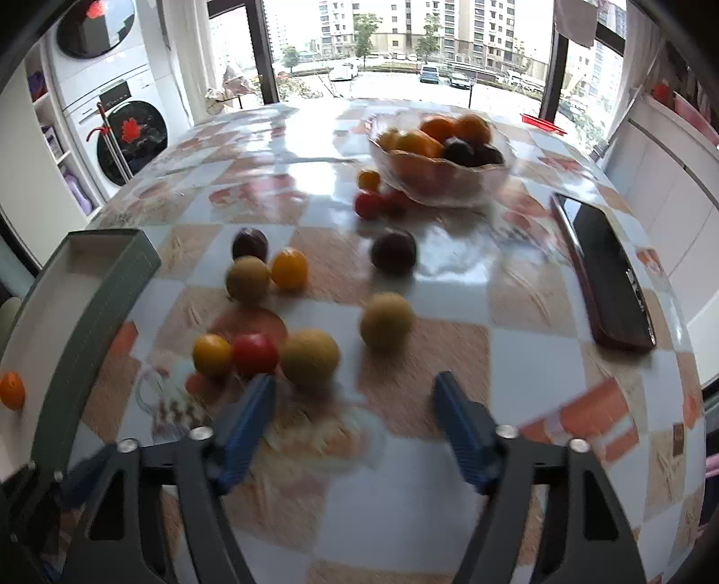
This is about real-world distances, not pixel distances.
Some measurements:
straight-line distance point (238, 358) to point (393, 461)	8.4 centimeters
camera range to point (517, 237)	17.7 centimeters
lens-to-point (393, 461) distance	10.5 centimeters
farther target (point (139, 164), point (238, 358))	Point (139, 164)
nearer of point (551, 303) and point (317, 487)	Point (317, 487)
